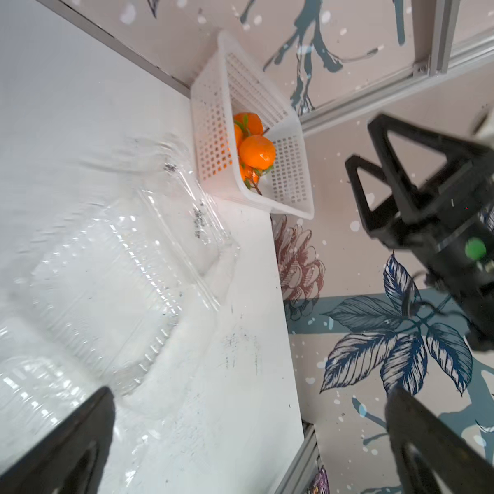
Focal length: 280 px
the orange seen at <257, 150> up/down from approach axis (gripper frame): 0.3 cm up
the orange seen at <257, 150> distance along gripper axis: 43.3 cm
the orange seen at <257, 150> left/right of gripper: Right
